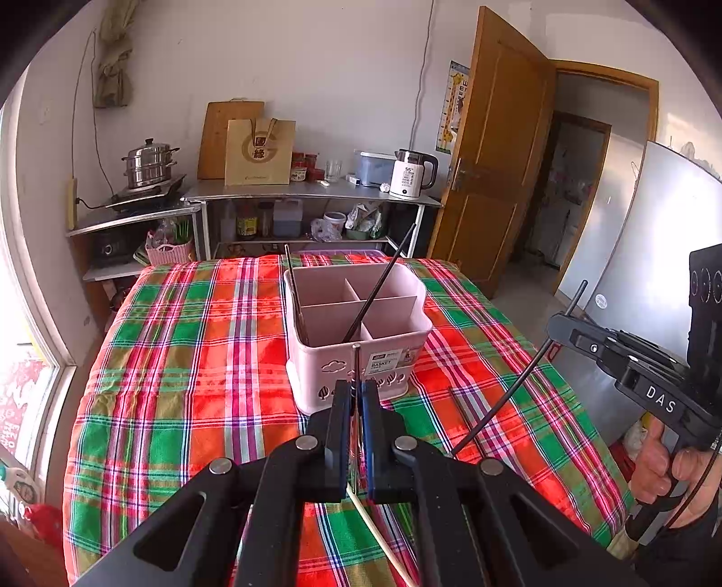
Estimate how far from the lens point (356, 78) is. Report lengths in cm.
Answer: 112.2 cm
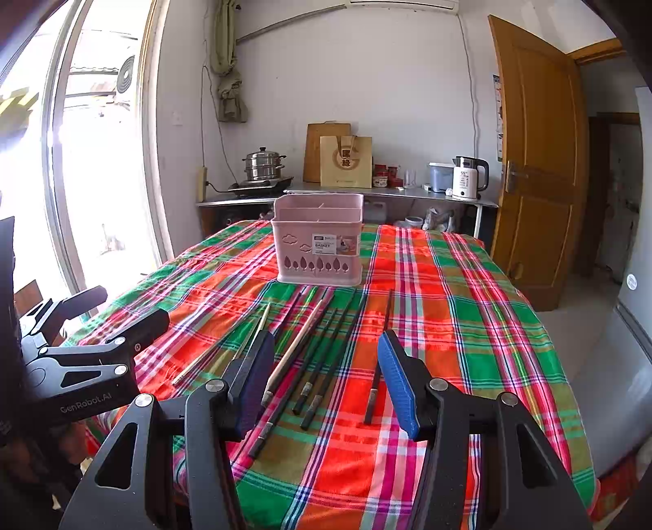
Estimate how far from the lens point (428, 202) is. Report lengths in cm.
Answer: 148.5 cm
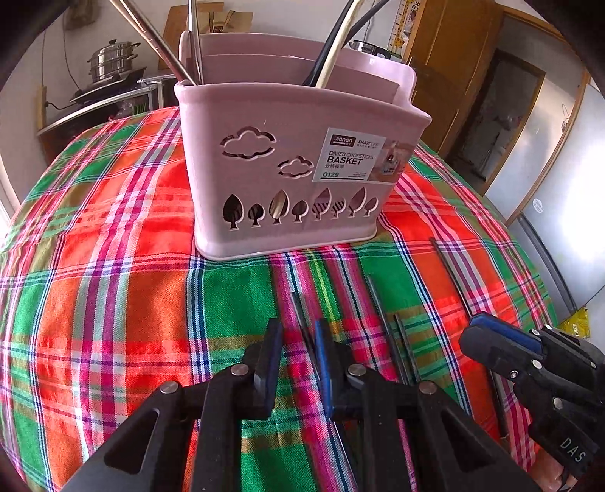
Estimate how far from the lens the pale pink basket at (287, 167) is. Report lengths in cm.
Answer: 11.4 cm
